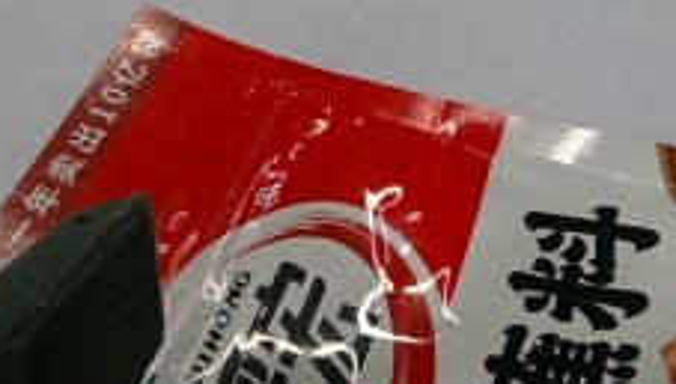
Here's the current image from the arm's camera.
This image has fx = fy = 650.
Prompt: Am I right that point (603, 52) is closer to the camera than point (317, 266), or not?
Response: No

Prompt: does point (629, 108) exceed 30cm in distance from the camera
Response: No

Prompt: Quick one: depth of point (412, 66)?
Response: Approx. 17.3cm

